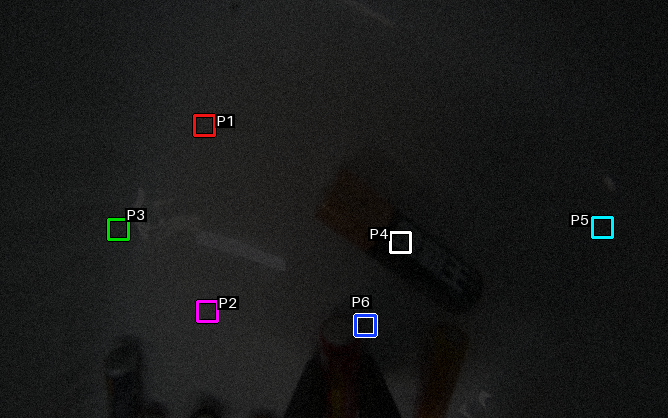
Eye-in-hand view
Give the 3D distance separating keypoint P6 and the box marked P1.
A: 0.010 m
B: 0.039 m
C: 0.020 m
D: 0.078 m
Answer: D
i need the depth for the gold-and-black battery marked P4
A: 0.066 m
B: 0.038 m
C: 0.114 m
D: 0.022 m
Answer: A
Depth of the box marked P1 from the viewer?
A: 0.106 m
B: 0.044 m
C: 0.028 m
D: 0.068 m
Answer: D
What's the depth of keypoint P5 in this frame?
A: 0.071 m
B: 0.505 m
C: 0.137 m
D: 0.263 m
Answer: A
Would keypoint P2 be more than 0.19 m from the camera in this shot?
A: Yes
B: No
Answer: B
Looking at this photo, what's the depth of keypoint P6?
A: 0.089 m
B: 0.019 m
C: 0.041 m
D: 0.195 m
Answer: A
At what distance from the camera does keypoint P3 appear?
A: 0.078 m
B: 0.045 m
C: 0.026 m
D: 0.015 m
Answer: A
